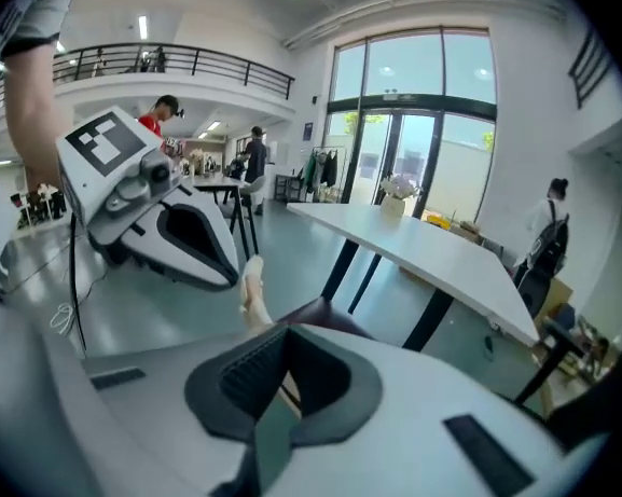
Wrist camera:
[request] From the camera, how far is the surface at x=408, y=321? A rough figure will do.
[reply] roughly 116 cm
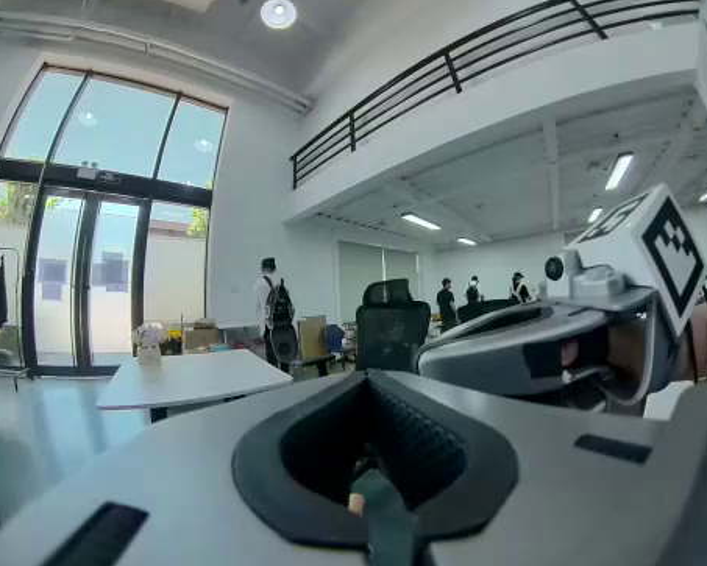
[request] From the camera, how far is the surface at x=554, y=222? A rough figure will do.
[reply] roughly 401 cm
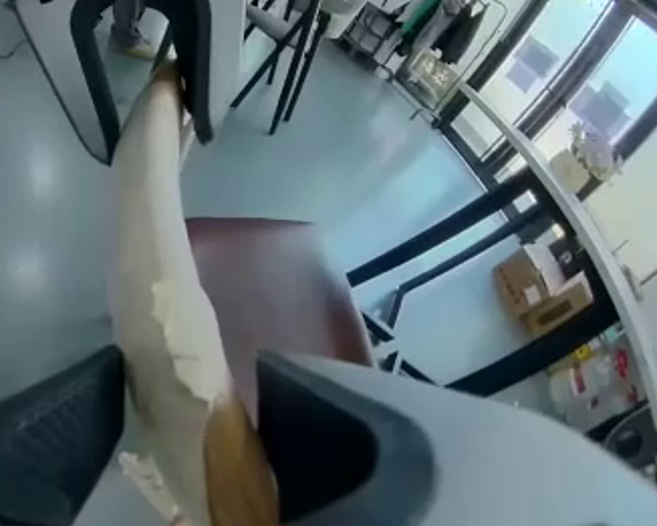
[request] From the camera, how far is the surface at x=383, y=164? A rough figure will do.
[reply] roughly 210 cm
